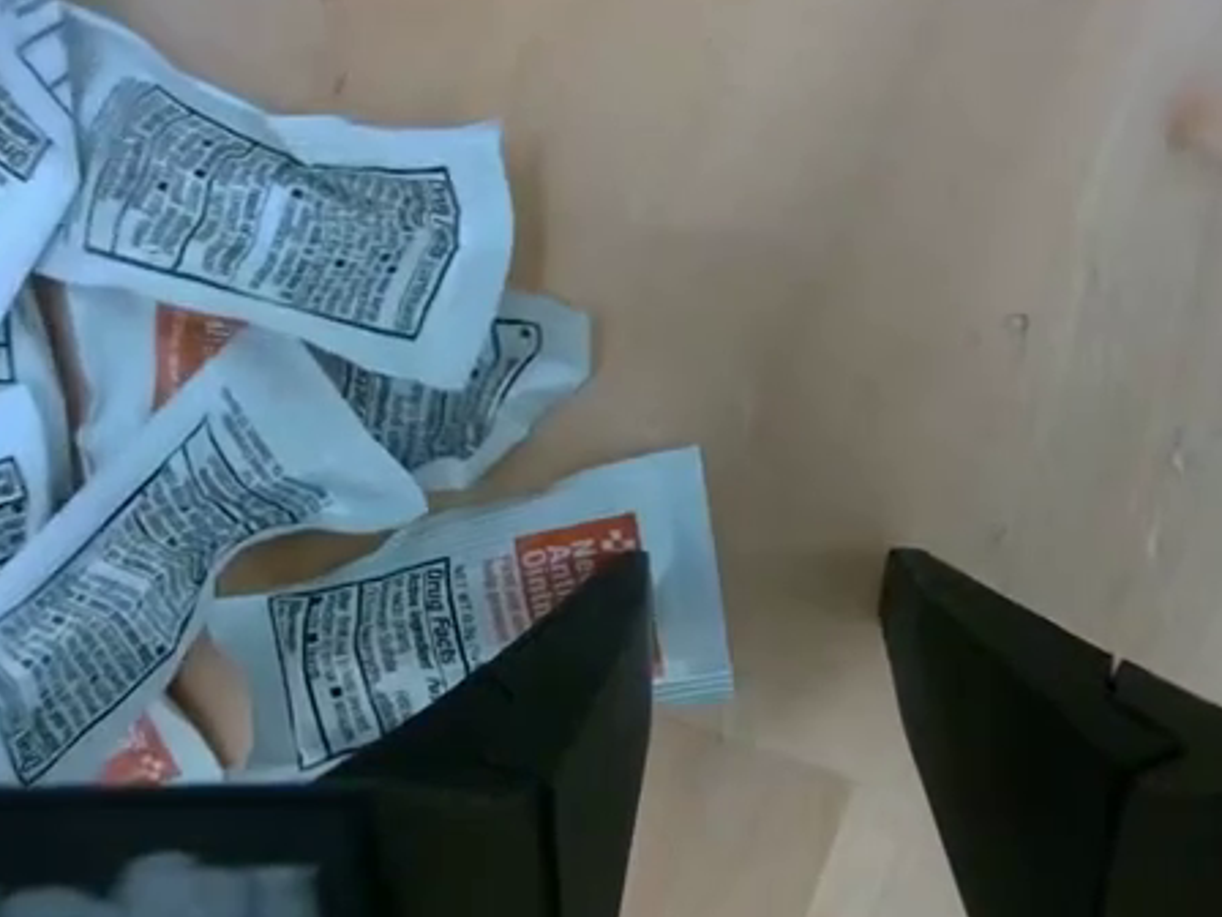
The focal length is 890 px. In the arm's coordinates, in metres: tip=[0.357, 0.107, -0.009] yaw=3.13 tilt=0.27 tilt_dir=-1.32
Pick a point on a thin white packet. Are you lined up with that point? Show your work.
Thin white packet: pixel (315, 225)
Where the gripper would land: (794, 595)
Error right in the image ≈ -0.053 m
Error up in the image ≈ 0.043 m
Image right, in the arm's axes = (cos(yaw), sin(yaw)) = (cos(3.13), sin(3.13)) = (-1.000, 0.012)
Image up, in the arm's axes = (-sin(yaw), cos(yaw)) = (-0.012, -1.000)
Move = error right × image right + error up × image up = -0.053 × (-1.000, 0.012) + 0.043 × (-0.012, -1.000) = (0.052, -0.044) m
Goal = tip + move = (0.357, 0.107) + (0.052, -0.044) = (0.409, 0.063) m
Distance to move = √(0.052² + (-0.044)²) = 0.068 m
Lined up (within 0.02 m)? 0.068 ≥ 0.02, so no
